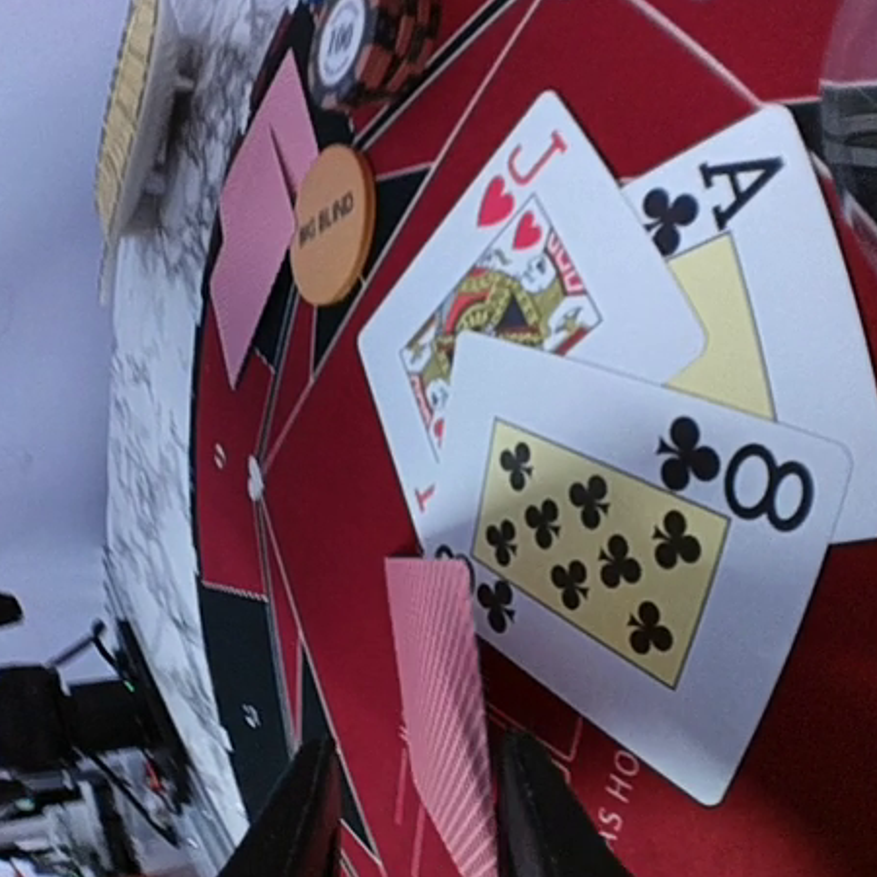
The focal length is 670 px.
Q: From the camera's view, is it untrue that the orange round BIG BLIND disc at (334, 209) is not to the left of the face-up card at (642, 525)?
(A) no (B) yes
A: (B) yes
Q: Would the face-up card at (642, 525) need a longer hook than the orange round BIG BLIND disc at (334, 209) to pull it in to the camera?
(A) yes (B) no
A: (B) no
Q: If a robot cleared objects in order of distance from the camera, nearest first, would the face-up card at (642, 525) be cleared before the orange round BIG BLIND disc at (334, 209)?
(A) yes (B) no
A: (A) yes
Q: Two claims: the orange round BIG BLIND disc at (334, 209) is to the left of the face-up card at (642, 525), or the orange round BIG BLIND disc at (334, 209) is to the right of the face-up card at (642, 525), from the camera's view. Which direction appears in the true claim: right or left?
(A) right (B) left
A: (B) left
